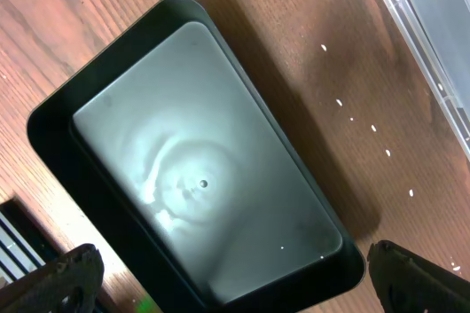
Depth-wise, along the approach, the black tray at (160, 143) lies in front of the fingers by 7.0 in.
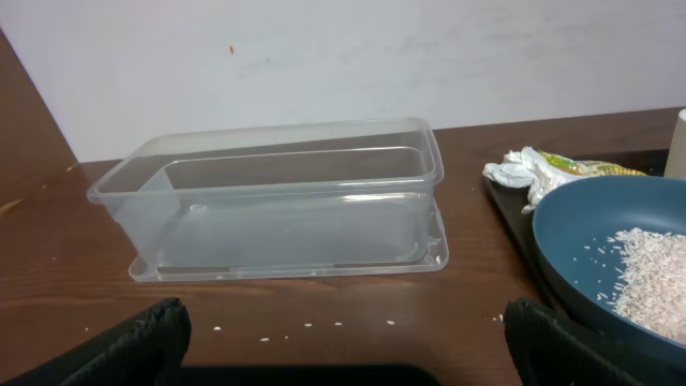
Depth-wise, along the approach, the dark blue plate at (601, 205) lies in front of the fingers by 8.9 in.
